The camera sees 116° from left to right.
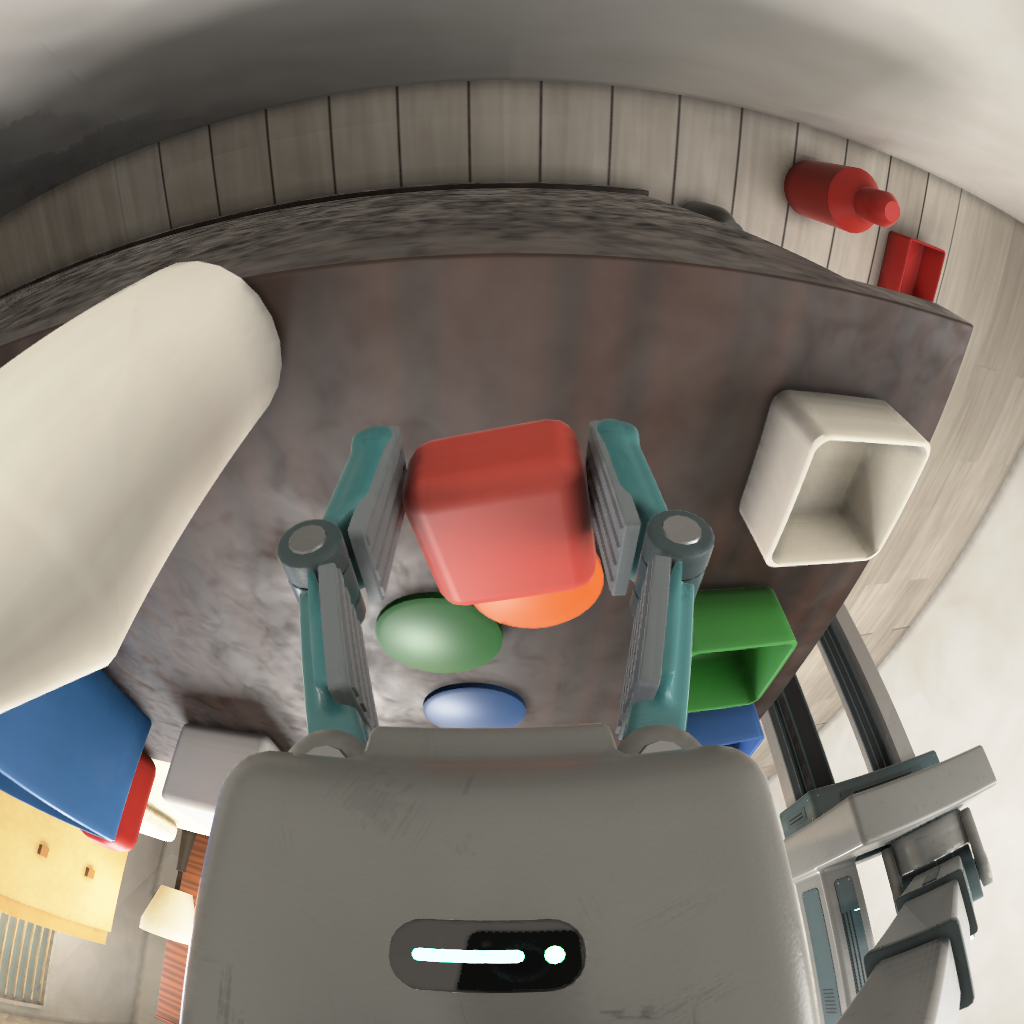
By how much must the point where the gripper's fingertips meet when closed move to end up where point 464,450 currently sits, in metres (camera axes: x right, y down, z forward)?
(-0.008, -0.009, -0.001)

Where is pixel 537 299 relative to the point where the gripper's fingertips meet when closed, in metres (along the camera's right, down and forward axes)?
(0.016, -0.089, 0.080)

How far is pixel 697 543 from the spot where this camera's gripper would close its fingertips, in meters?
0.058

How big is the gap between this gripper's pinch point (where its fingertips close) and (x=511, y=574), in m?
0.027

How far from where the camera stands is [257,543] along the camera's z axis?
0.308 metres

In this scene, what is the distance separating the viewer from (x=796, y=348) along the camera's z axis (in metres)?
0.228

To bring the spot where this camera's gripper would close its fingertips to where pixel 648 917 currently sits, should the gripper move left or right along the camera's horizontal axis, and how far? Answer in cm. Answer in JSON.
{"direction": "right", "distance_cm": 1.8}

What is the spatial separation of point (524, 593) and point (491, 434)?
4.8cm

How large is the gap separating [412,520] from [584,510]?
4.6 cm

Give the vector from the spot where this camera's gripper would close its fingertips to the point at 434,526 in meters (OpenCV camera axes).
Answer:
(-0.016, 0.011, -0.004)

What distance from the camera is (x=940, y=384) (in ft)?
0.773

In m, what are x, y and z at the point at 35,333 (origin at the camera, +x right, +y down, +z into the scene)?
(-0.291, -0.109, 0.197)

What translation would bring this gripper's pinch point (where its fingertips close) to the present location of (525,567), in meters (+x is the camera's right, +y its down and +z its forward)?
(0.008, 0.023, 0.006)

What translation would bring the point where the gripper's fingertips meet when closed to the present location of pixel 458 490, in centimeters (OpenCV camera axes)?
(-0.9, 0.2, -0.9)

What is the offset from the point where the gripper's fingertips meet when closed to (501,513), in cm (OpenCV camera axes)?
(0.2, 0.8, -0.7)

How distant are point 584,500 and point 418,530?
4.5cm

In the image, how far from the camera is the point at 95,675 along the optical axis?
418 mm

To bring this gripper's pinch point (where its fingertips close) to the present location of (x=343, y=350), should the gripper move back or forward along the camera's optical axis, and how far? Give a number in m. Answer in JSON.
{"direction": "forward", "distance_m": 0.092}

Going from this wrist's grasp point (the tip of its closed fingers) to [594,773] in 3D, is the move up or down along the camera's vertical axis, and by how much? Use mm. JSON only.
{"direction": "down", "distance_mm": 38}

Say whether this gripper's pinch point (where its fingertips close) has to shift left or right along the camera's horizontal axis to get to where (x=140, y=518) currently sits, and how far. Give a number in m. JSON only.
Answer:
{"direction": "left", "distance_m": 0.108}
